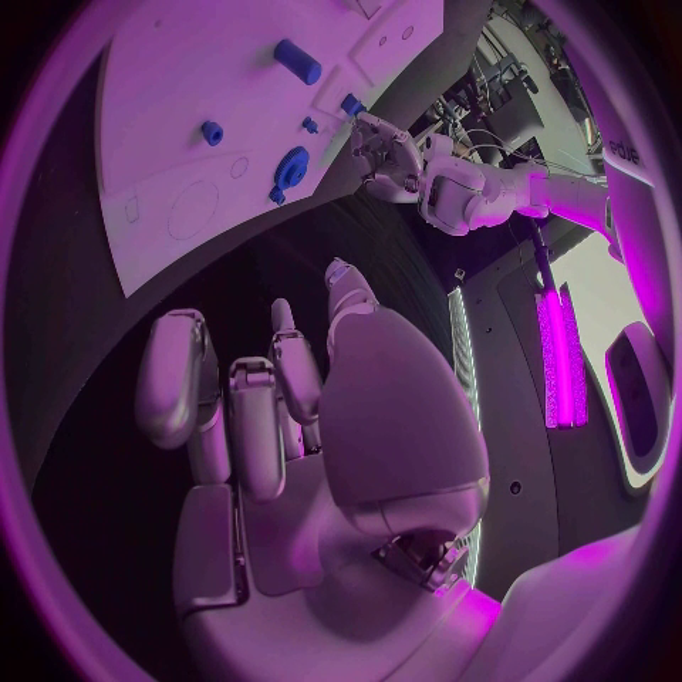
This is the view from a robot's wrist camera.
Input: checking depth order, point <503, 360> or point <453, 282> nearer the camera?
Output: point <503, 360>
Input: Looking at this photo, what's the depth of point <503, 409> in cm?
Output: 109.6
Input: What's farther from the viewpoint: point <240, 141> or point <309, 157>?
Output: point <309, 157>
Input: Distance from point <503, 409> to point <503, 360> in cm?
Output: 40.5
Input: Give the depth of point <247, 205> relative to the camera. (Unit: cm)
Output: 23.7
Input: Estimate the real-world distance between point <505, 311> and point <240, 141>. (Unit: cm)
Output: 233.3
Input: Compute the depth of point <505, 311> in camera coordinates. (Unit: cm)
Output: 153.1
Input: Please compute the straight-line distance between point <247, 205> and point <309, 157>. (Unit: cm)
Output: 11.2
